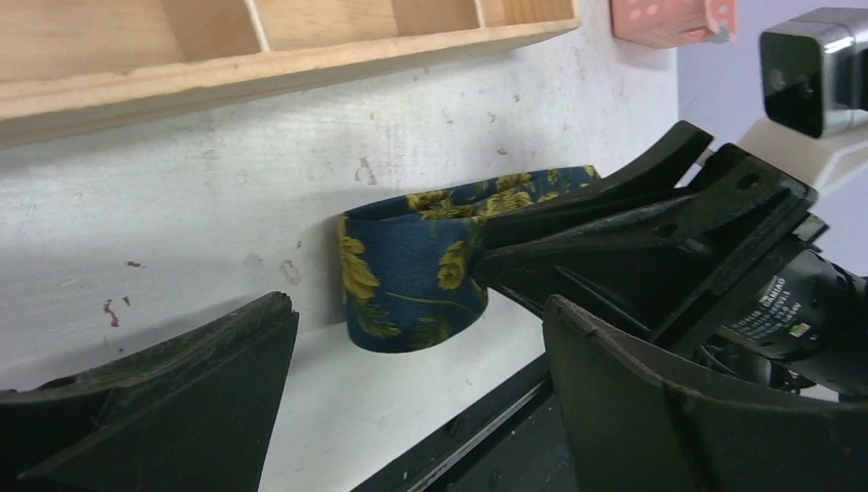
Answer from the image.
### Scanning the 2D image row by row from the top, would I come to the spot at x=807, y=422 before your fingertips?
No.

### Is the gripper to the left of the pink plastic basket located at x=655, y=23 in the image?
Yes.

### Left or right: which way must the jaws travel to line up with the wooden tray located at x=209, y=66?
Left.

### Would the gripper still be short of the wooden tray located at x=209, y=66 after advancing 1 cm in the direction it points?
Yes.

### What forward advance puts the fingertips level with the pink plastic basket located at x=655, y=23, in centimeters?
35.6 cm.

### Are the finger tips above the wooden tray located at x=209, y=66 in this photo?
No.

